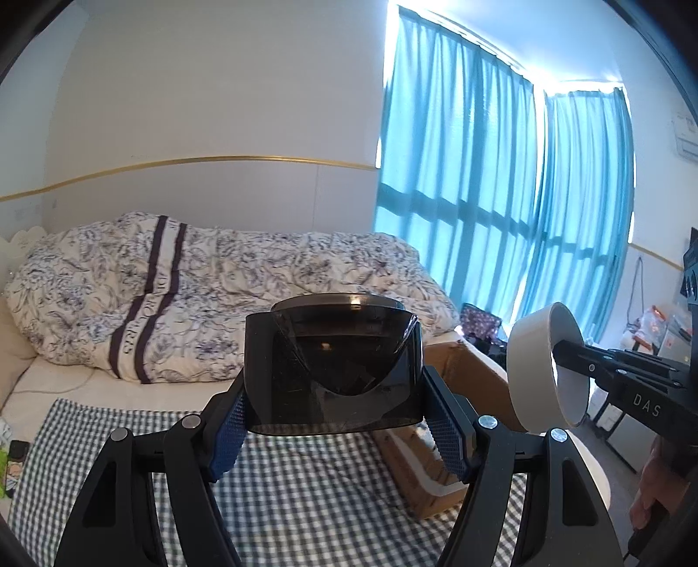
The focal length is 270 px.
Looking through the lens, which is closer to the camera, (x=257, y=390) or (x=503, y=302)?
(x=257, y=390)

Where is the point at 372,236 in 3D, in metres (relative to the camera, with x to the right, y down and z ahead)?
(0.138, -0.252, 1.050)

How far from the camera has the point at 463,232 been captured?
1.72 m

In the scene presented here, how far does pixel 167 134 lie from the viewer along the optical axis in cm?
94.3

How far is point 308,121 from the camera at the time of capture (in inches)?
44.32

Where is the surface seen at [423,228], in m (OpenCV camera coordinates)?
(0.540, -0.445, 1.600)

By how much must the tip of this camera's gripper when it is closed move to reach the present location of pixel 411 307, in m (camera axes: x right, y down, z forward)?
(0.215, -0.010, 0.640)

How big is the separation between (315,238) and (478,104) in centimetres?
162.5

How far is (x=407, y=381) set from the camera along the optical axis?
0.10 meters

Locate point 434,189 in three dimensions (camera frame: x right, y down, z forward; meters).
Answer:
(0.605, -0.691, 1.512)

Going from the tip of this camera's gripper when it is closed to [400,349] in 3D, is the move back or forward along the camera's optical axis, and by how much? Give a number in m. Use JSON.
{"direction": "back", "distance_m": 0.035}

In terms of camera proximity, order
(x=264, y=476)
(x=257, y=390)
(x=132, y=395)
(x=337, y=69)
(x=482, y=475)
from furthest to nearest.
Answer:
(x=337, y=69) → (x=132, y=395) → (x=264, y=476) → (x=257, y=390) → (x=482, y=475)

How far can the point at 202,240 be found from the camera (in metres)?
0.94

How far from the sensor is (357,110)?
3.811 ft

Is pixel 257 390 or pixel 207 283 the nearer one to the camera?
pixel 257 390

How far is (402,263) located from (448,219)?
903 millimetres

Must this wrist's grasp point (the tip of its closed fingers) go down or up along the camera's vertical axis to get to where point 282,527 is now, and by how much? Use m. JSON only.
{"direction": "down", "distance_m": 0.304}

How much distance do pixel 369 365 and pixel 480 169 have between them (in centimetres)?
200.2

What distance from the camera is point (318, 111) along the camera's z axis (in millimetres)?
1117

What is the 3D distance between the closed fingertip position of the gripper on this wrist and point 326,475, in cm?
37.4

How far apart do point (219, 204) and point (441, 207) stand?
1312 mm

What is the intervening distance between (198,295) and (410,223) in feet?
4.18

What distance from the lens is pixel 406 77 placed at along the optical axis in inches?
45.80

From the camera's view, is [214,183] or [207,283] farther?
[214,183]

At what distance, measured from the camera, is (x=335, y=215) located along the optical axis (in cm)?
135.6

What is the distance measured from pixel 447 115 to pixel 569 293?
166.2 centimetres

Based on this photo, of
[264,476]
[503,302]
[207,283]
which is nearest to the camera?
[264,476]
